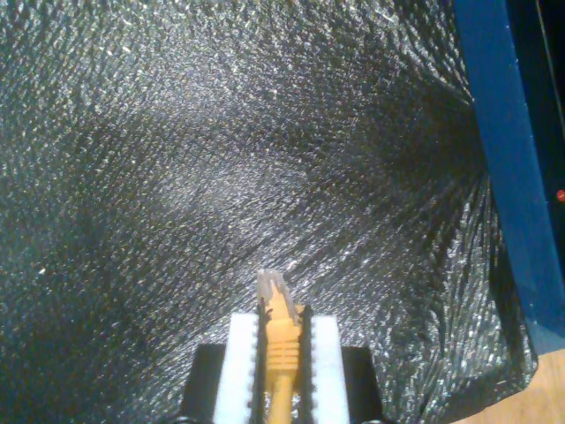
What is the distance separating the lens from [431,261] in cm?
44.9

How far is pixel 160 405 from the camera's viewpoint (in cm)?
40.4

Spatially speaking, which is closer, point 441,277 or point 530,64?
point 441,277

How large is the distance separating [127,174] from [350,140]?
0.588 feet

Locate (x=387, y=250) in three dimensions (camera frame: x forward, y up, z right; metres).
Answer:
(0.443, -0.033, 0.081)

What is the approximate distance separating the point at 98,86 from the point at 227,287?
0.181 meters

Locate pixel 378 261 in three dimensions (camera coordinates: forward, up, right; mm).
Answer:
(441, -42, 73)

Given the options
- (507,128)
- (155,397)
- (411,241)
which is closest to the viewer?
(155,397)

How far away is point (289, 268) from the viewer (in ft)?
1.400

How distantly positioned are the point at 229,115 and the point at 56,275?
0.176 m

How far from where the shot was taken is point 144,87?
1.354 feet

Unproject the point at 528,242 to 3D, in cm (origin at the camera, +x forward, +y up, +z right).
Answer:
(49.4, -2.9, 21.8)

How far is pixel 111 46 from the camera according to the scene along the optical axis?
0.409m

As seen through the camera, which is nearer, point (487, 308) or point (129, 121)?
point (129, 121)

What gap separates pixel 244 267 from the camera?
16.54 inches

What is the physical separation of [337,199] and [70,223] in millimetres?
206

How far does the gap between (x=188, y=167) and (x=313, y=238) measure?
0.114m

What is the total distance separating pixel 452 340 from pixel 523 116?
217 millimetres

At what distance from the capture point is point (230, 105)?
1.397ft

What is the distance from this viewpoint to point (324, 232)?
434 mm

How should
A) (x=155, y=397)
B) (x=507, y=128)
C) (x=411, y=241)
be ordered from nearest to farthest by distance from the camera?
(x=155, y=397) < (x=411, y=241) < (x=507, y=128)

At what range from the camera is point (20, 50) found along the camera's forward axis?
0.396 meters

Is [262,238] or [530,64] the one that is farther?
[530,64]
